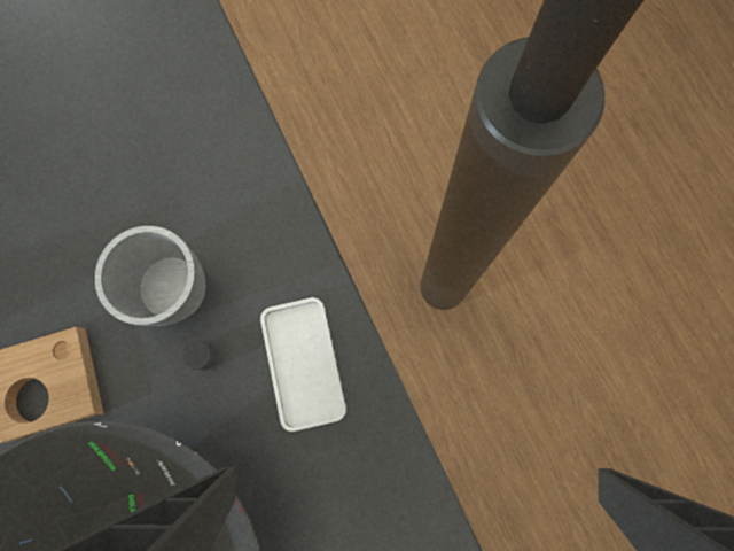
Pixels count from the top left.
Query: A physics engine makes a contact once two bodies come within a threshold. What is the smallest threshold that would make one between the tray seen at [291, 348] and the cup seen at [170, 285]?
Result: 4.1 cm
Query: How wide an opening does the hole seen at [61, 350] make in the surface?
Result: 1.3 cm
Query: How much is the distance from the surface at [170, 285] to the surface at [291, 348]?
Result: 9.6 cm
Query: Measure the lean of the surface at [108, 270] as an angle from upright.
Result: 3°
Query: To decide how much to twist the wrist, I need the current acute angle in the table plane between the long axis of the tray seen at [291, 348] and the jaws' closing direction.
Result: 77°
